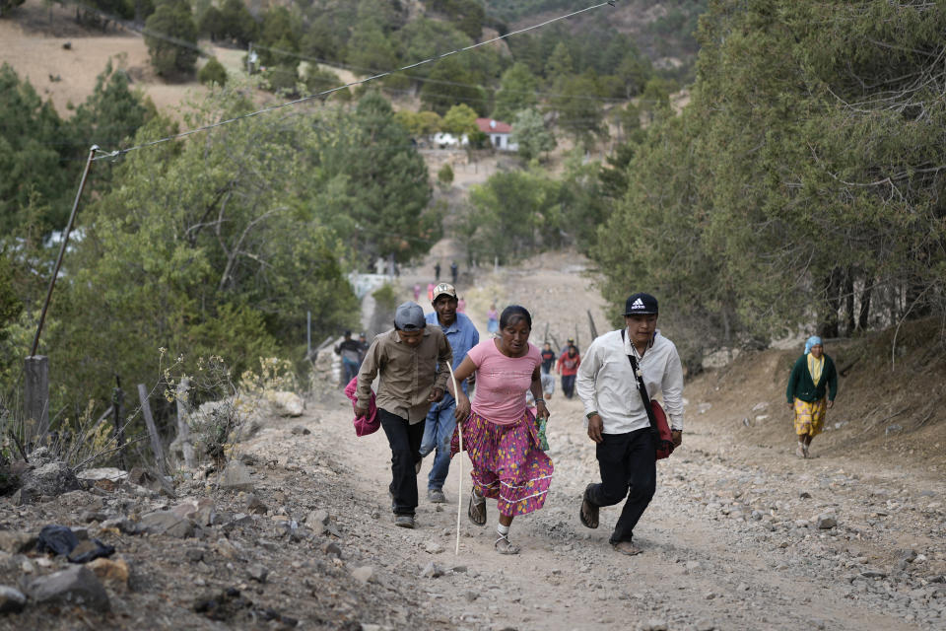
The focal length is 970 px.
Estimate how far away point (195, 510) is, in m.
5.594
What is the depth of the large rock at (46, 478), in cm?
627.7
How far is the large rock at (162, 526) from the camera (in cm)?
520.3
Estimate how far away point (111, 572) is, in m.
4.129
